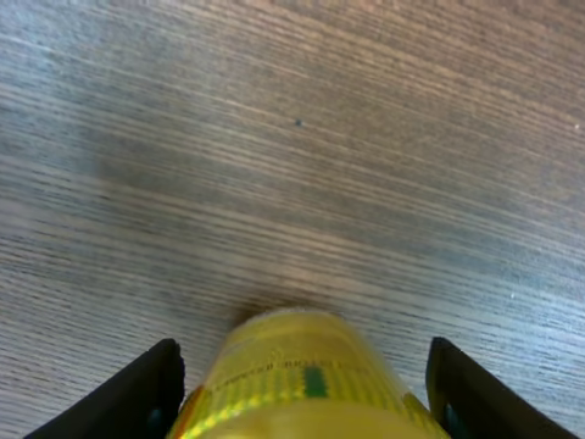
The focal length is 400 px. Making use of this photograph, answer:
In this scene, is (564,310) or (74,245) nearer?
(74,245)

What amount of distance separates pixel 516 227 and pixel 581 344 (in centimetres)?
5.9

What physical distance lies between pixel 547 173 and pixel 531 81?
0.04m

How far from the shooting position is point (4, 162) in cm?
12.6

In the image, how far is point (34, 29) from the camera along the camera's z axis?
123 millimetres

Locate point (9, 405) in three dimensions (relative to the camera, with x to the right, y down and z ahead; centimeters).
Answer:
(-9.5, 6.2, 13.4)

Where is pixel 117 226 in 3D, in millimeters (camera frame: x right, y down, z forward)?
(-57, 2, 132)

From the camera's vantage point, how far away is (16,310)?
0.429 feet

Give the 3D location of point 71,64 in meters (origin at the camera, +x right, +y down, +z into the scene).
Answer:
(-0.069, -0.049, 0.125)

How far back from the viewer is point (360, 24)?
133mm

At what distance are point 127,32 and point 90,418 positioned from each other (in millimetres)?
113

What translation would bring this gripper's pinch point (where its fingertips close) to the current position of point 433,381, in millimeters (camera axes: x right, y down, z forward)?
(30, 3, -6)

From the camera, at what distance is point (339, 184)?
0.454ft

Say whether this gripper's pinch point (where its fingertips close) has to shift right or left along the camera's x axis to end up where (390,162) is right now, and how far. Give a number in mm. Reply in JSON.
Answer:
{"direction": "right", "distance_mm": 33}

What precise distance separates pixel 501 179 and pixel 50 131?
0.16 meters

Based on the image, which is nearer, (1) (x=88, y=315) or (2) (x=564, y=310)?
(1) (x=88, y=315)

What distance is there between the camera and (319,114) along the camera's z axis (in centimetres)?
13.5

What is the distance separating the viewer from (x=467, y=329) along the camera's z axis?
150mm

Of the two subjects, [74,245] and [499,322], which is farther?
[499,322]

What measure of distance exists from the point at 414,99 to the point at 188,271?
0.324 ft

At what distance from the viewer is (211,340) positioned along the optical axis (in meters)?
0.14

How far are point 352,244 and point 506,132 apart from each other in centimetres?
7.1

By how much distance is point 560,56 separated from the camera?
142 mm

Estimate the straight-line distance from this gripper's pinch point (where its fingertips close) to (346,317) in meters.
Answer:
0.05

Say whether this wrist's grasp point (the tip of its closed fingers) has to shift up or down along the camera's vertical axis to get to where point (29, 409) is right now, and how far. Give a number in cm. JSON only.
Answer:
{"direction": "down", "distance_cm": 3.0}
